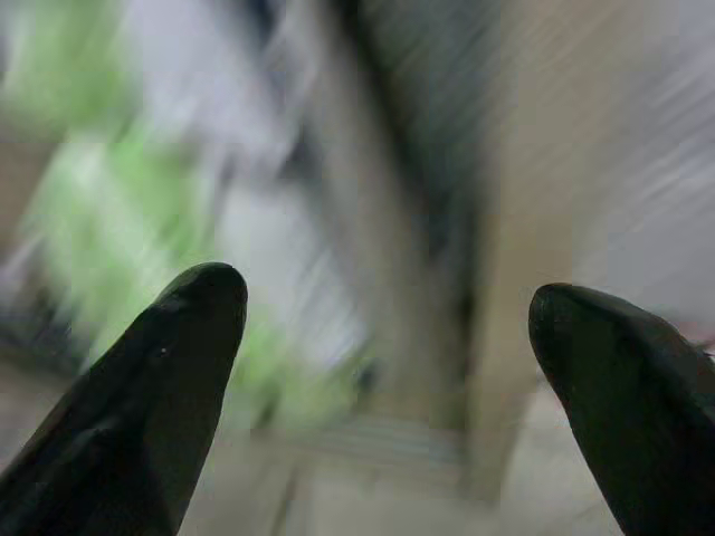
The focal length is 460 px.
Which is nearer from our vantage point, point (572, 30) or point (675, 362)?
point (675, 362)

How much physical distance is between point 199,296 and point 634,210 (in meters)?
0.194

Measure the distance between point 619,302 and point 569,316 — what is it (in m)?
0.010

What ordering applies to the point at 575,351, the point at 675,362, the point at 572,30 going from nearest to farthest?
the point at 675,362 → the point at 575,351 → the point at 572,30

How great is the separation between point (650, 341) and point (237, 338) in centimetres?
7.9

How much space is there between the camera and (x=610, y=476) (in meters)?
0.074

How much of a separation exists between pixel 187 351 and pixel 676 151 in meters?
0.190

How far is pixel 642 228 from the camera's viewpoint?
20.6 centimetres

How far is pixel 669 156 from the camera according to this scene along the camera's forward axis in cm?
17.6

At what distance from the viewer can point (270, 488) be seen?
81.7cm

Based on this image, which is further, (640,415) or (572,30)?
(572,30)

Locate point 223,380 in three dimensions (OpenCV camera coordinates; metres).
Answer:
(-0.028, 0.023, 0.094)

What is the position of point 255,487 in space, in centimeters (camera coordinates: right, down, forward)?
(-19.1, 39.8, 82.1)

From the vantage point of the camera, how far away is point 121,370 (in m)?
0.062

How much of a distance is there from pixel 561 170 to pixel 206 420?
0.176m

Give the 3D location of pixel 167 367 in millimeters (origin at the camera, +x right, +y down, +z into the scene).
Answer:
(-27, 14, 64)

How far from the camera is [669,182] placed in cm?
18.5

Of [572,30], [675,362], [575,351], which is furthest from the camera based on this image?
[572,30]

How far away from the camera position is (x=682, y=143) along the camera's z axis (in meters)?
0.171

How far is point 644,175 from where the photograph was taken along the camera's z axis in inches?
7.30

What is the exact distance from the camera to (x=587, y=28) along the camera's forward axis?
148 mm

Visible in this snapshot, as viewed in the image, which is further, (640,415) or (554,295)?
(554,295)

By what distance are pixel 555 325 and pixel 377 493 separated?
79.6 centimetres
